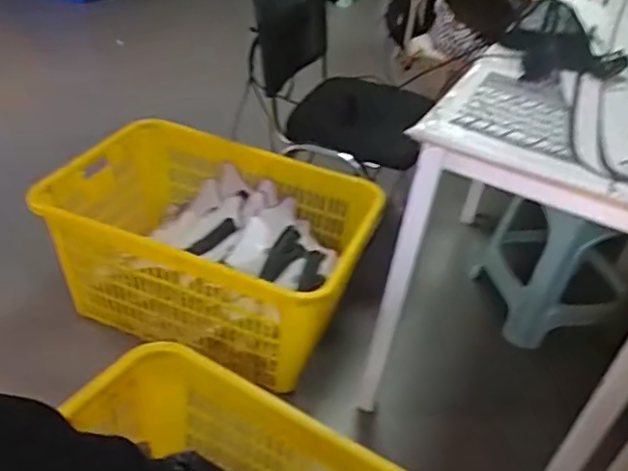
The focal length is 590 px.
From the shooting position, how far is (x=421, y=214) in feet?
3.602

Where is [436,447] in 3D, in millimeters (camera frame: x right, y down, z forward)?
(300, 521, 1447)

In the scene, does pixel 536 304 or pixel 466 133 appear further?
pixel 536 304

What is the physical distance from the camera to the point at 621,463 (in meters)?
1.196

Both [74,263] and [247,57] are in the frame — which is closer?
[74,263]

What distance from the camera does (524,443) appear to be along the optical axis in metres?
1.706

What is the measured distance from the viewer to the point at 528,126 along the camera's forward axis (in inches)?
40.56

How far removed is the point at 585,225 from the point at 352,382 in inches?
27.70

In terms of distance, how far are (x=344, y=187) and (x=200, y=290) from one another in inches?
18.47

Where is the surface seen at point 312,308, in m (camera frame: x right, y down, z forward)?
(-0.003, 0.147, 1.184)

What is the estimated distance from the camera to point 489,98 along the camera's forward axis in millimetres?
1097

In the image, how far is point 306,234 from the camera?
1.657 meters

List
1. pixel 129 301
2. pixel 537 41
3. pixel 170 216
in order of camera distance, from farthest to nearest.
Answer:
pixel 170 216 → pixel 129 301 → pixel 537 41

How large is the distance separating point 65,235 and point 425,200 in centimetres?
87.9

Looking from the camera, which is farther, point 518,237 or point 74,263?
point 518,237

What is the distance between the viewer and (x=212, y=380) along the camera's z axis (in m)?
1.017

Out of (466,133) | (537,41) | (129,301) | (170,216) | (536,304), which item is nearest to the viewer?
(466,133)

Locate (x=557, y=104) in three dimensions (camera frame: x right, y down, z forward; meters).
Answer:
(0.470, -0.252, 1.137)

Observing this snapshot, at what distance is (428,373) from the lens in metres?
1.757

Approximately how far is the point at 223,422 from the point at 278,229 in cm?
63.2

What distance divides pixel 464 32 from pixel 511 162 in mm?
1401

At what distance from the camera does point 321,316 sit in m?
1.216

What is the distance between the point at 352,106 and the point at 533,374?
89.4cm
